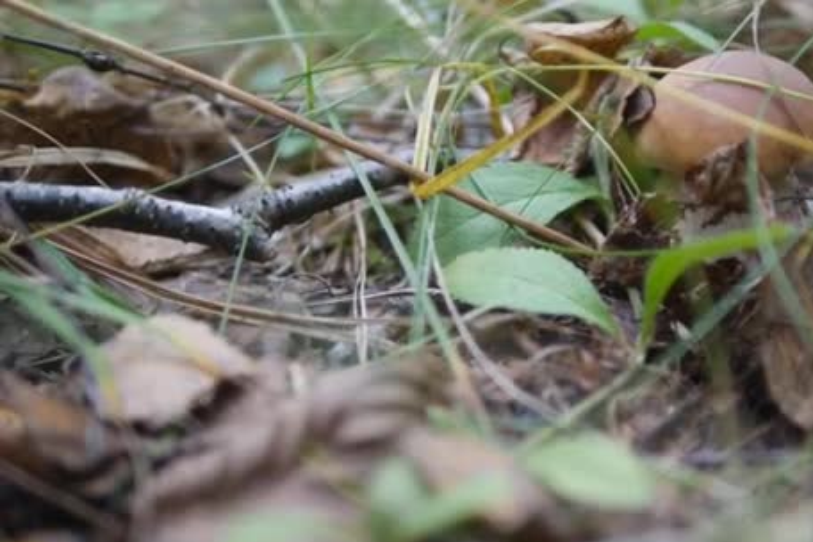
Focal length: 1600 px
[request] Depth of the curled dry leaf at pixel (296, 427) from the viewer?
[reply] Approximately 13.0 inches.
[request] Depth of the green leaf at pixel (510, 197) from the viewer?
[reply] Approximately 18.7 inches.
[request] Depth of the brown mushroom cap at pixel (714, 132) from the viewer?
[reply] Approximately 17.1 inches.
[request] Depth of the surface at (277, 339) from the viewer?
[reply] Approximately 16.2 inches.
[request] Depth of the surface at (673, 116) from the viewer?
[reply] Approximately 17.4 inches.
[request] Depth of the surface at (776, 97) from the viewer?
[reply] Approximately 17.2 inches.
